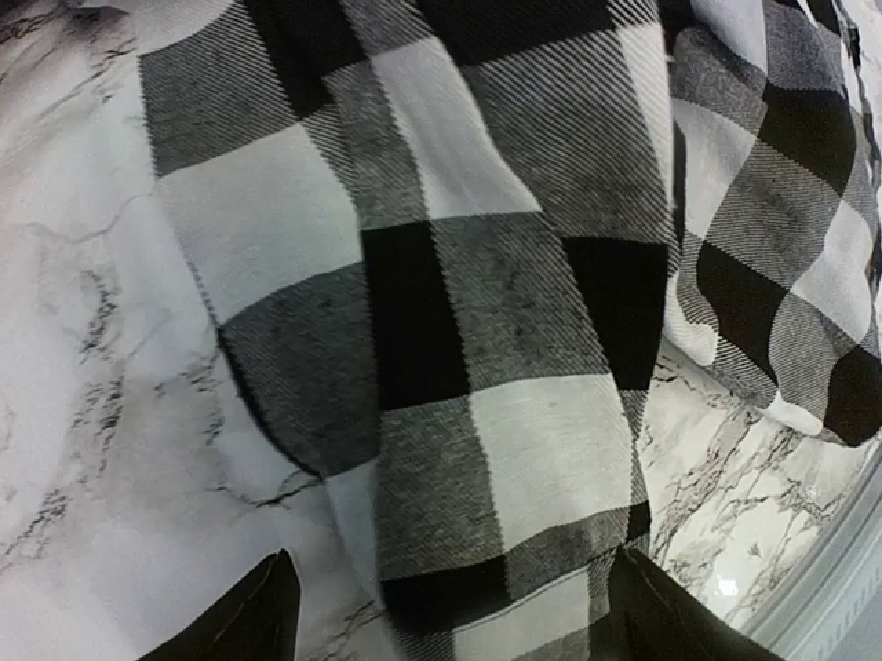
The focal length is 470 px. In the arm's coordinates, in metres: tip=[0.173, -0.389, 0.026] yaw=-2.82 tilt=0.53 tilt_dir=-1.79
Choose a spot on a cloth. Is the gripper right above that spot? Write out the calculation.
Cloth: at (443, 251)
Going straight down, the gripper lands at: (439, 559)
Offset right in the image: about 0.000 m
Offset up in the image: about 0.073 m
Image right, in the arm's axes = (cos(yaw), sin(yaw)) = (cos(-2.82), sin(-2.82)) = (-0.949, -0.316)
Image up, in the arm's axes = (-sin(yaw), cos(yaw)) = (0.316, -0.949)
Move = offset right * image right + offset up * image up = 0.000 * (-0.949, -0.316) + 0.073 * (0.316, -0.949) = (0.023, -0.069) m
Goal = tip + move = (0.173, -0.389) + (0.023, -0.069) = (0.196, -0.458) m
Distance to move = sqrt(0.023^2 + (-0.069)^2) = 0.073 m
Lined up (within 0.02 m)? 0.073 >= 0.02, so no
